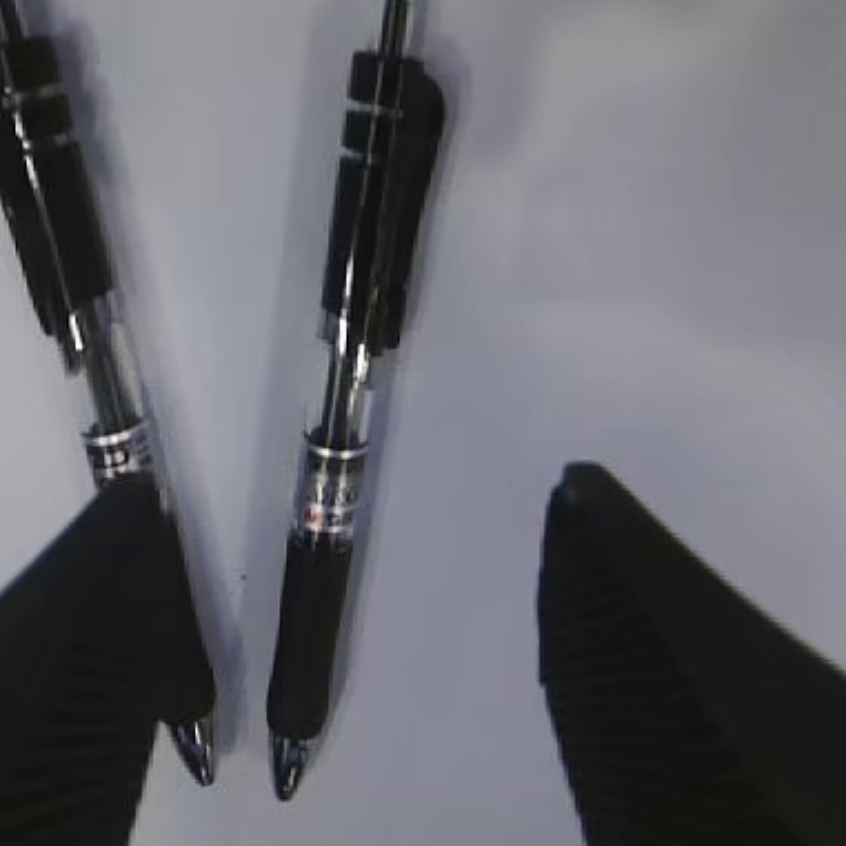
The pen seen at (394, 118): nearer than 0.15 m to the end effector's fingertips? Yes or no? Yes.
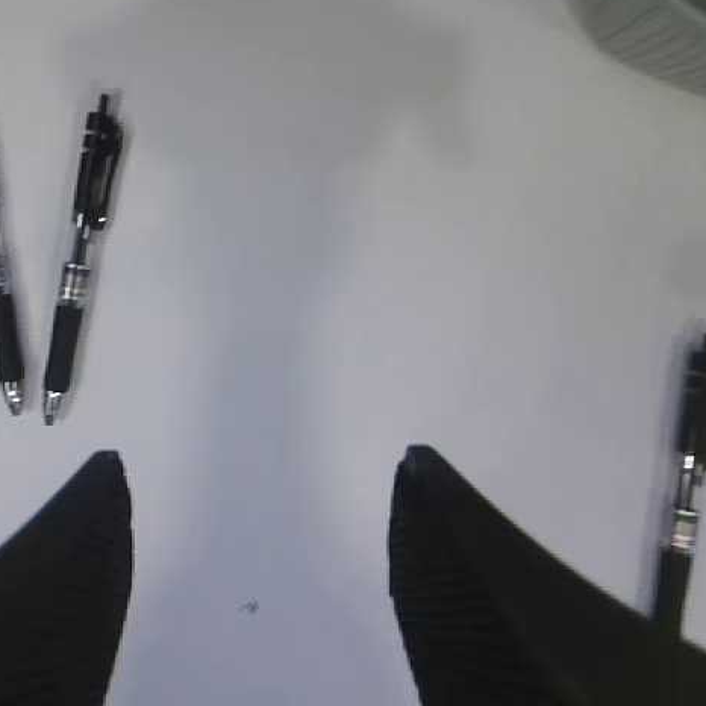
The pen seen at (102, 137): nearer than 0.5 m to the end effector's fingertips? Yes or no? Yes.
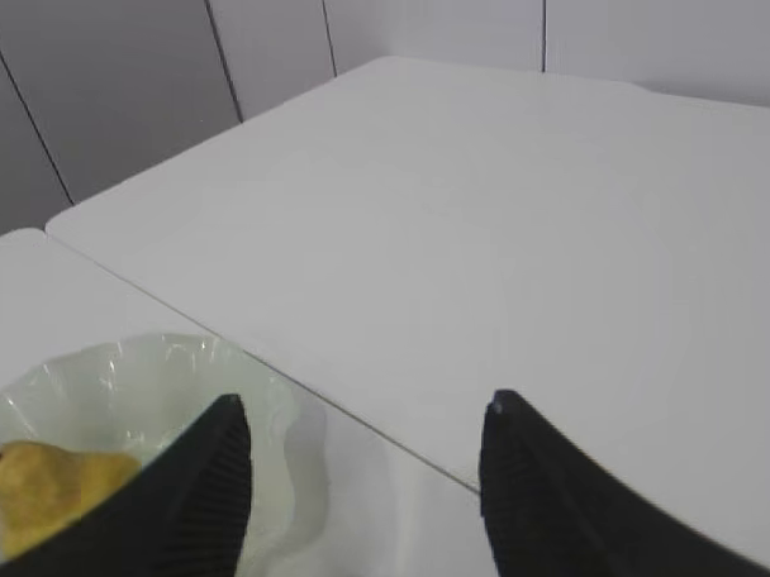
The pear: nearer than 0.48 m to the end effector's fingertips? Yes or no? Yes.
